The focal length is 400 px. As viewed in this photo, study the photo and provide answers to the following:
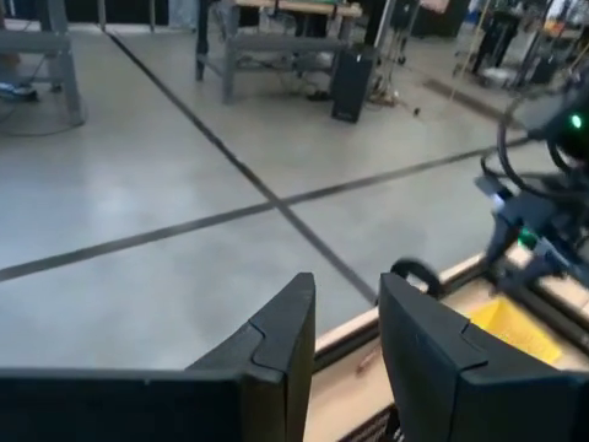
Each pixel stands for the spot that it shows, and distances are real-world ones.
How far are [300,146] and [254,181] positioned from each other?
2.184 feet

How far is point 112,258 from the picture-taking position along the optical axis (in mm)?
1802

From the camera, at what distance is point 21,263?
169.7 cm

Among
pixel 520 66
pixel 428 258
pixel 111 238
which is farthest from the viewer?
pixel 520 66

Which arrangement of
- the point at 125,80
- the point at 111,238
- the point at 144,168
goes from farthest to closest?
the point at 125,80 > the point at 144,168 > the point at 111,238

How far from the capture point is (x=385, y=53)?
15.150 feet

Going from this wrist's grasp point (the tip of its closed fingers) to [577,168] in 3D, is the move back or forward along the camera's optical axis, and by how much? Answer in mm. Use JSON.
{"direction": "forward", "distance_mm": 284}

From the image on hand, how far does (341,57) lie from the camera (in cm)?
339.5

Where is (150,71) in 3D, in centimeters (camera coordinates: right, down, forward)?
(-134.2, -139.1, 377.6)

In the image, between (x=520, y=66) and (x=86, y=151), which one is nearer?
(x=86, y=151)

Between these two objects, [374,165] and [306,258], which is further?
[374,165]

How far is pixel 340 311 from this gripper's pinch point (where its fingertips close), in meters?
1.696

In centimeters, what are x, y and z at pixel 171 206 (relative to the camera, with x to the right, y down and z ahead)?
(-66.1, -7.5, 217.6)

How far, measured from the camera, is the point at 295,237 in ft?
6.965

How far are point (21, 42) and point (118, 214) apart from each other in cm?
140.1

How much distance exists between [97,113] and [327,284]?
2170 millimetres

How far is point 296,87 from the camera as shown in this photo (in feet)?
13.207

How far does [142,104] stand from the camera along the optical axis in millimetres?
3174

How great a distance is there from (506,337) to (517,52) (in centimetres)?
583.6

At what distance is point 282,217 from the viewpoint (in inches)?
88.79

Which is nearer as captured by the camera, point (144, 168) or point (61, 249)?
point (61, 249)

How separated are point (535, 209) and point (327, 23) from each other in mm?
3682

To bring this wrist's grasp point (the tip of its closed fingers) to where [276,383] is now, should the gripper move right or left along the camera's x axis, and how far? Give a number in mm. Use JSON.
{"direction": "left", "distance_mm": 18}

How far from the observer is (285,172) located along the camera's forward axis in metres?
2.683

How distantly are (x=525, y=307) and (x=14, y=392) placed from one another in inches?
31.41

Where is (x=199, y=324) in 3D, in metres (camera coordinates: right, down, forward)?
(-0.372, 0.408, 1.579)

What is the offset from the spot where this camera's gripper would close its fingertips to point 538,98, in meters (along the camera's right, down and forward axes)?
(0.241, -0.149, 0.295)
